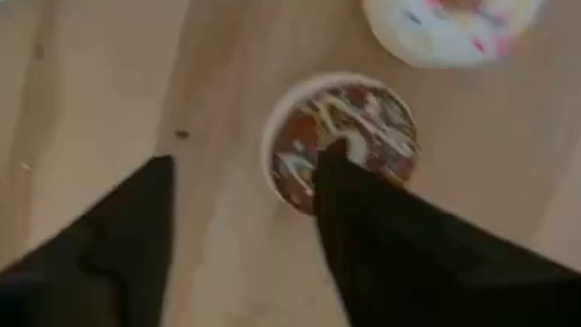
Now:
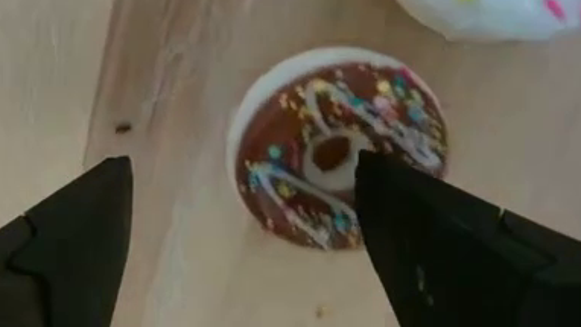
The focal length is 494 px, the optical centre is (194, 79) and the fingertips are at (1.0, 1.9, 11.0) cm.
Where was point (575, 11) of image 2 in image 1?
[492, 48]
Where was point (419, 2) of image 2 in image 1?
[392, 42]
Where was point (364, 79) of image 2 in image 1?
[358, 94]
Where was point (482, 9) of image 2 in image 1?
[434, 47]
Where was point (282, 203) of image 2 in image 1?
[304, 184]
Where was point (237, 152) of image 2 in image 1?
[270, 147]
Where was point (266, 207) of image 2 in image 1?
[292, 188]
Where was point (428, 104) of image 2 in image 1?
[402, 111]
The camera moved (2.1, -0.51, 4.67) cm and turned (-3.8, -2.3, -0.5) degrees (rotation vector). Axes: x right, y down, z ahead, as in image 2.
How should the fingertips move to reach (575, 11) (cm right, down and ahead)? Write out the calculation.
In image 1: (492, 48)
Lens distortion: small
Corrected for the turn = (492, 48) rotated by (3.8, 2.3, 0.5) degrees = (522, 16)
Disparity in x = 522 - 575 = -53 px
Pixels from centre = 522 - 194 = 328 px
Depth = (focal length * move right - pixels from centre * move ahead) / disparity = (494 * 2.1 - 328 * 4.67) / (-53) = (1037.4 - 1531.76) / (-53) = -494.36 / (-53) = 9.3 cm
Right of the camera = (x - centre x) * depth / focal length = (575 - 194) * 9.3 / 494 = 7.2 cm
Down from the camera = (y - centre y) * depth / focal length = (11 - 79) * 9.3 / 494 = -1.3 cm
Offset = (right, down, depth) - fingertips = (7.2, -1.3, 9.3) - (1.0, 1.9, 11.0) = (6.2, -3.2, -1.7) cm
Is that point where the fingertips would close? no
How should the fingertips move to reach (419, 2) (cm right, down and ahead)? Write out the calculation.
In image 1: (392, 42)
Lens distortion: small
Corrected for the turn = (392, 42) rotated by (3.8, 2.3, 0.5) degrees = (417, 10)
Disparity in y = 10 - 2 = 8 px, too small to triangulate
Depth by eye: about 10.0 cm
Right of the camera = (x - centre x) * depth / focal length = (419 - 194) * 10.0 / 494 = 4.6 cm
Down from the camera = (y - centre y) * depth / focal length = (2 - 79) * 10.0 / 494 = -1.6 cm
Offset = (right, down, depth) - fingertips = (4.6, -1.6, 10.0) - (1.0, 1.9, 11.0) = (3.6, -3.5, -1.0) cm
Is that point where the fingertips would close? no
